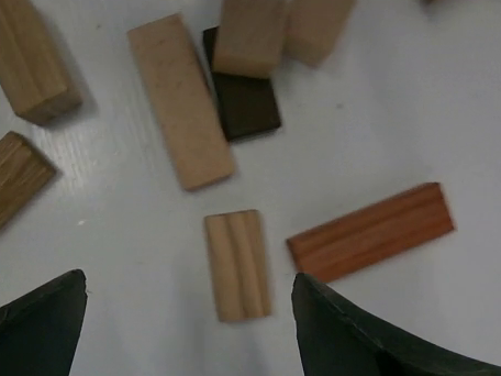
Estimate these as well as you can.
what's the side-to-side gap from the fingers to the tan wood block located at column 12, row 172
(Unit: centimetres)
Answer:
Around 10 cm to the left.
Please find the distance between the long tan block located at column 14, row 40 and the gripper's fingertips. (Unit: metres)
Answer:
The gap is 0.15 m.
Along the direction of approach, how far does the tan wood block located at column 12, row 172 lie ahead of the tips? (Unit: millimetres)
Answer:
Estimated 88 mm.
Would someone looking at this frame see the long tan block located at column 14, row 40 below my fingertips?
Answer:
No.
